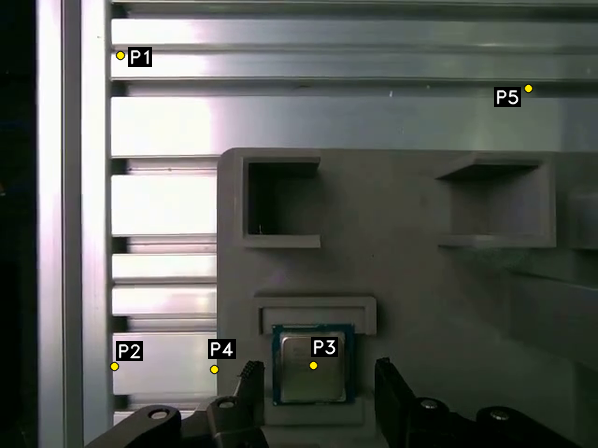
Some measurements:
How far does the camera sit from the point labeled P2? Maybe 18.4 centimeters.
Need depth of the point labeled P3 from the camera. Around 16.7 centimeters.
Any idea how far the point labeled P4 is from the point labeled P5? My estimate is 21.9 centimeters.
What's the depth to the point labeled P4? Maybe 18.5 centimeters.
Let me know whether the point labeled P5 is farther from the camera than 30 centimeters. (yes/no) no
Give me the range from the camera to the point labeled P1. I'd estimate 18.7 centimeters.
